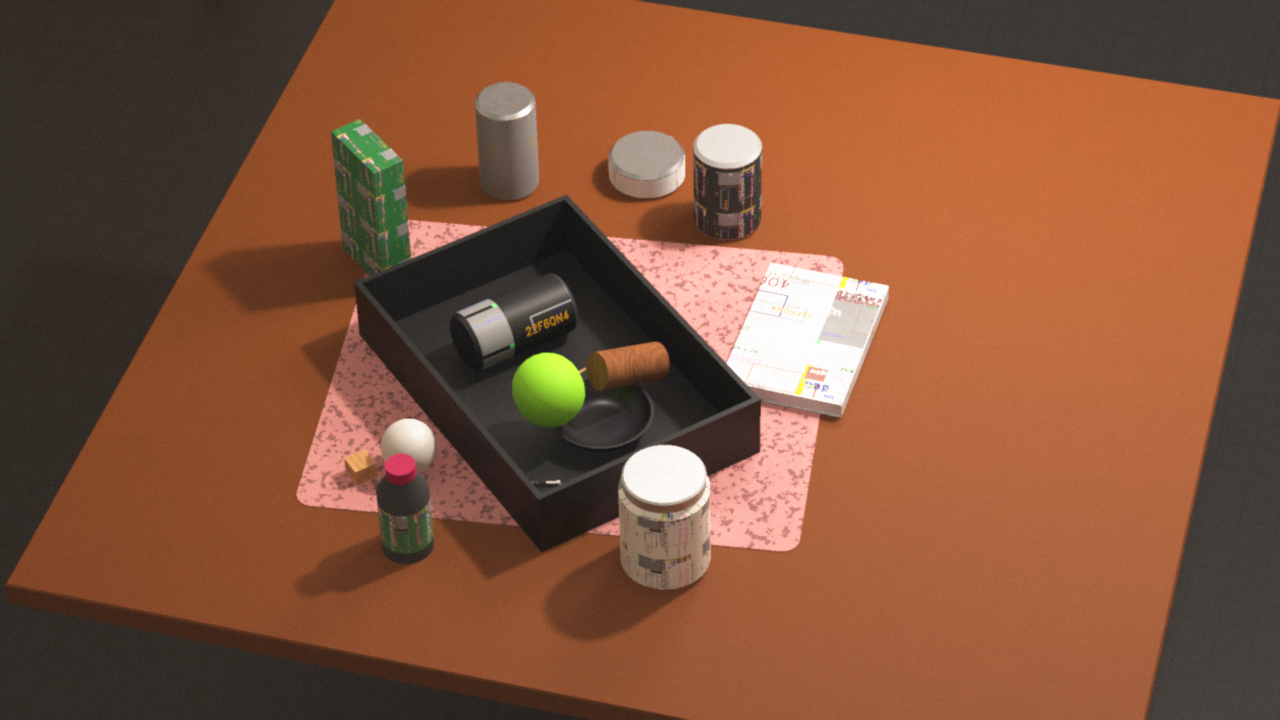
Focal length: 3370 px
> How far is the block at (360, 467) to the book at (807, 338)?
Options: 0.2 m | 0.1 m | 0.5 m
0.5 m
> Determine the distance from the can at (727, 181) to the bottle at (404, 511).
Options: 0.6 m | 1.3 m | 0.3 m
0.6 m
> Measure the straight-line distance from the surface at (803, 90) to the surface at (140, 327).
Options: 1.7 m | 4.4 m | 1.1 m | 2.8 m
1.1 m
